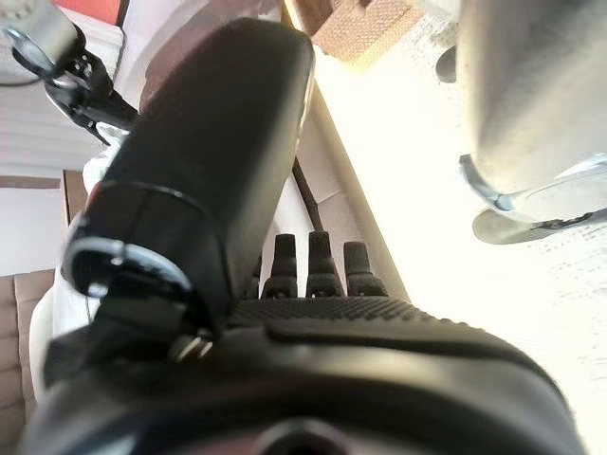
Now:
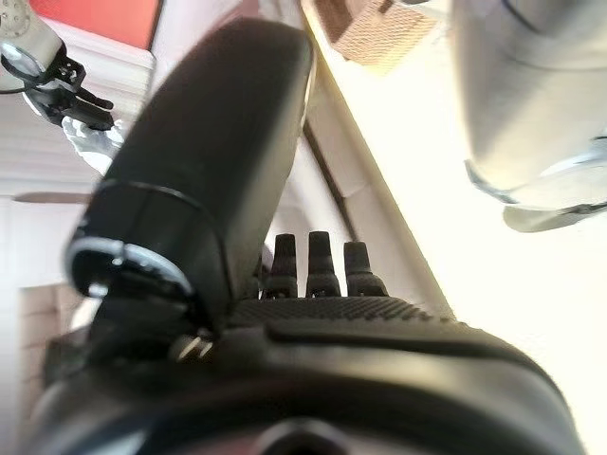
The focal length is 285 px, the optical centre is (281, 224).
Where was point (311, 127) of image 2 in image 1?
hidden
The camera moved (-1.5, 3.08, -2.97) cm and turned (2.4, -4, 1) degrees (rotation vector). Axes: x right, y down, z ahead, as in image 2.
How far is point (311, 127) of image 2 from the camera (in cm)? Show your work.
Same point in image 1: hidden, so can't triangulate
Estimated depth ≈ 67.1 cm
